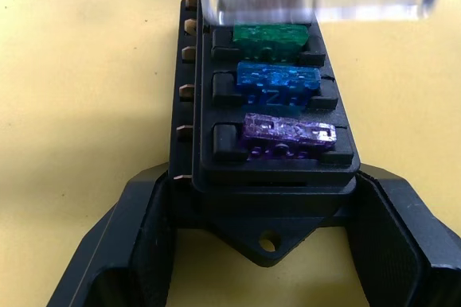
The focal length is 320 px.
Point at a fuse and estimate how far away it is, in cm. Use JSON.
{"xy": [268, 84], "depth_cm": 7.4}
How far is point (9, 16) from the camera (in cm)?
14.3
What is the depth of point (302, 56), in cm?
8.5
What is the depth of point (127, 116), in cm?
11.2
